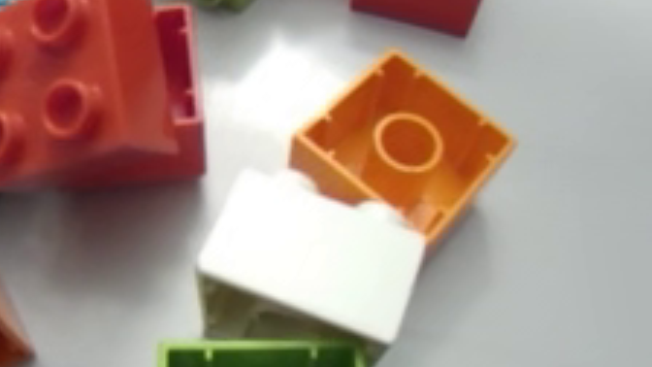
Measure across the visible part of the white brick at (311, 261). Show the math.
Real size ~ 3.2 cm
Opposite edges: (204, 246), (415, 276)
Apparent size = sqrt((415 - 204)**2 + (276 - 246)**2) = 213 px
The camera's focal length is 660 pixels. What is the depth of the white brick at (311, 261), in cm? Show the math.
Depth = focal length * real size / apparent size = 660 * 3.2 / 213 = 9.9 cm
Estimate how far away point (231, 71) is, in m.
0.151
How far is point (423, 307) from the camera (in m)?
0.128
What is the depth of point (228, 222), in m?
0.100
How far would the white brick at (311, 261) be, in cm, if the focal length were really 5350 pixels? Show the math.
Depth = focal length * real size / apparent size = 5350 * 3.2 / 213 = 80.4 cm
